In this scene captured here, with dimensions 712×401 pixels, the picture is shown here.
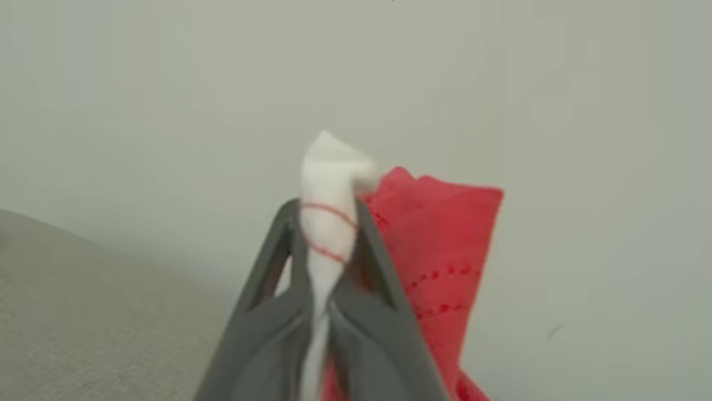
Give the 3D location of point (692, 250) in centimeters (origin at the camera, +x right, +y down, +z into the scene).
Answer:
(24.8, 3.7, 45.3)

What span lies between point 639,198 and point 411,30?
0.223 meters

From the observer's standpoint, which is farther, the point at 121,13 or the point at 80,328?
the point at 121,13

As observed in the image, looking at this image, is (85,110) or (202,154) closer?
(202,154)

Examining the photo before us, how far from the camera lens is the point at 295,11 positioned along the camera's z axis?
0.563 meters

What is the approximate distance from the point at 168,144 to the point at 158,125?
24mm

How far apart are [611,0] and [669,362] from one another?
279mm

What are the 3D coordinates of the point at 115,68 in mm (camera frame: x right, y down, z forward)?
(-272, -150, 696)

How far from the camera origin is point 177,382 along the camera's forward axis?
40.2cm

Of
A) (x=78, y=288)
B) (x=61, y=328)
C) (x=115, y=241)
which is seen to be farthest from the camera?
(x=115, y=241)

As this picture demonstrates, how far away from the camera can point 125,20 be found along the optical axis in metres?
0.669

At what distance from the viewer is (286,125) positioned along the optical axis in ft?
1.971

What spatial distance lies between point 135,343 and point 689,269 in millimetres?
408

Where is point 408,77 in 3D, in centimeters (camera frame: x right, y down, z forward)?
(4.6, -10.5, 52.6)

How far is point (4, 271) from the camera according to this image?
1.670ft

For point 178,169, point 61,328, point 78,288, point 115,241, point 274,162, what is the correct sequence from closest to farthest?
point 61,328 < point 78,288 < point 274,162 < point 178,169 < point 115,241

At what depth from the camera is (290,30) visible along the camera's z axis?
57.1cm

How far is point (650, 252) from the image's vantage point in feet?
1.534

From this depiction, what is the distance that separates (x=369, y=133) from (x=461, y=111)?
89 mm

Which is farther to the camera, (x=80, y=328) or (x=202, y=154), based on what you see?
(x=202, y=154)

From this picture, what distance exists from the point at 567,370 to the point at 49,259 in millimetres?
460

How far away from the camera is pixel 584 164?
474 millimetres

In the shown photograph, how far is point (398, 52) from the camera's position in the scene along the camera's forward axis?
52.4cm
